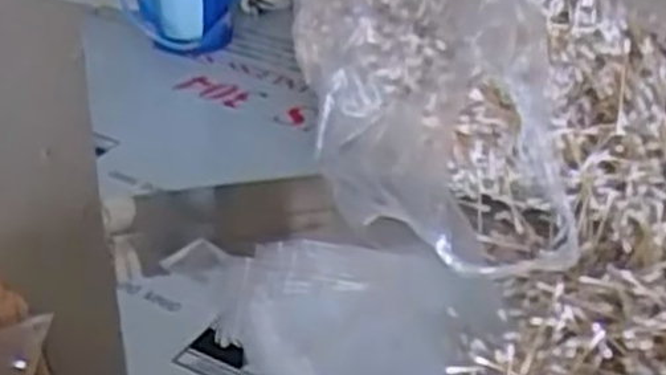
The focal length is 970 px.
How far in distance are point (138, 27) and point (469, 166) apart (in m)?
0.472

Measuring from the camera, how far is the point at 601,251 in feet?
2.469

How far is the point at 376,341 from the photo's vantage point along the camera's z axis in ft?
2.193

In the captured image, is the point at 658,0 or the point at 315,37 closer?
the point at 658,0

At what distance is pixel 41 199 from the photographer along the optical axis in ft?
5.686

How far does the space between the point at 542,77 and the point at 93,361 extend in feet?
3.466

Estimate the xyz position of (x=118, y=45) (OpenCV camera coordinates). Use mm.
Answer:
(-248, -163, 1112)

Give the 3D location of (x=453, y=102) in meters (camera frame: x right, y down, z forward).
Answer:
(0.095, -0.067, 0.778)

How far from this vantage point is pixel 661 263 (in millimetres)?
719

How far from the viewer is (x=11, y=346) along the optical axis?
1.142 metres

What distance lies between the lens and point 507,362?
0.630 m

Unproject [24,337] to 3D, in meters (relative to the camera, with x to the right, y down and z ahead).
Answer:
(-0.369, 0.179, 1.150)

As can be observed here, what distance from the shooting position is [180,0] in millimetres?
1054

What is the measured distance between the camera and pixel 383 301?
705mm

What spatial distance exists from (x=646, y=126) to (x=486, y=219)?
0.153m

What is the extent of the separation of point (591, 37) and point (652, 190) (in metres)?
0.125

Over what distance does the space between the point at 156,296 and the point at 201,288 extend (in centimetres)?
3.4

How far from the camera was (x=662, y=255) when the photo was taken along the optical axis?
2.356 ft

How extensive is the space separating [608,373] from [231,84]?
555mm
